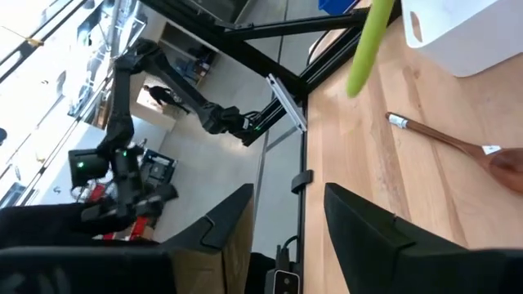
(1) Does the wooden spoon appear on the left or right relative to the tool tip? Reply in plain English.
Solution: With the gripper as reference, the wooden spoon sits to the right.
(2) How far must you still advance to be level with the wooden spoon? Answer in centimetres. Reply in plain English.
Solution: Ignoring sideways offset, the wooden spoon is ahead of the fingertips along the approach axis by 12.7 centimeters.
